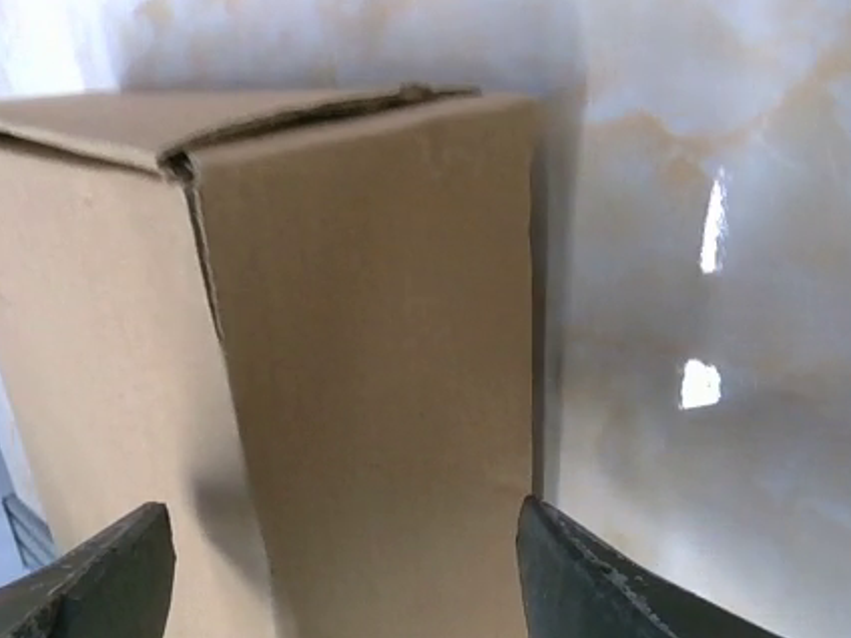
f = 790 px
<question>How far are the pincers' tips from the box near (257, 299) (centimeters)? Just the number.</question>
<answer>5.2</answer>
